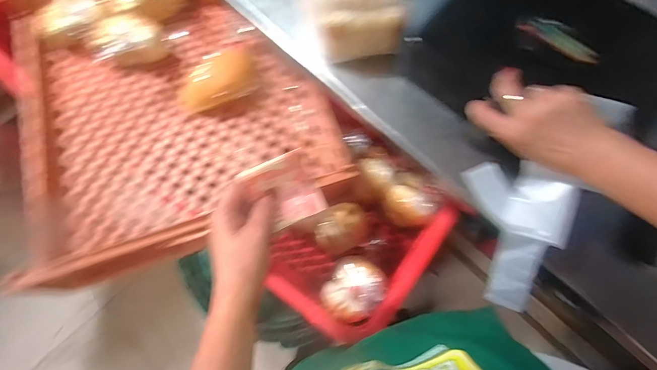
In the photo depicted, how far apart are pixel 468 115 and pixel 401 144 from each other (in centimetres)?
9.8

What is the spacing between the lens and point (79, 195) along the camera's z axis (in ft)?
1.90

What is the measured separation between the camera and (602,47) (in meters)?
0.50

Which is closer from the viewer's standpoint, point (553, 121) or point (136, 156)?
point (553, 121)

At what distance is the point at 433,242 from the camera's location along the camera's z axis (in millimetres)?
547

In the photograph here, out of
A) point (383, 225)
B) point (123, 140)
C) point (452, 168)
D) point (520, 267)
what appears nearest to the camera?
point (520, 267)

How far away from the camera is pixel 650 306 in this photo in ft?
1.38

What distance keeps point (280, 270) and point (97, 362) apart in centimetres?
90.6

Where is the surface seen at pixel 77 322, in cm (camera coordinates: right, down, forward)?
(-100.9, 55.5, 138.5)

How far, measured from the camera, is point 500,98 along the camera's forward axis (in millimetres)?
384

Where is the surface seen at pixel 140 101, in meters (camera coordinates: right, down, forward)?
(-0.349, -0.155, 0.639)

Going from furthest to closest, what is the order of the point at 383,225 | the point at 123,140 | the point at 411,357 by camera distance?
the point at 383,225 > the point at 123,140 > the point at 411,357

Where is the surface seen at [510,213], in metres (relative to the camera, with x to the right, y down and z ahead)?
(0.223, 0.036, 0.422)

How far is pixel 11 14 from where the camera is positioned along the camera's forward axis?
0.62 metres

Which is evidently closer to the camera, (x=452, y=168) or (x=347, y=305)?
(x=452, y=168)

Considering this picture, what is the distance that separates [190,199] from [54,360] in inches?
40.77

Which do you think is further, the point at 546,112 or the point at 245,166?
the point at 245,166

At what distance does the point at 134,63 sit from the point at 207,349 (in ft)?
1.96

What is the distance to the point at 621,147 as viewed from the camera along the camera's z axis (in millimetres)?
328

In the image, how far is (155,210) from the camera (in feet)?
1.87

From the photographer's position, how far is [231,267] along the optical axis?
0.998ft

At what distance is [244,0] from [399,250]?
0.57 metres

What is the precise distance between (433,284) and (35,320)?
1.50 metres
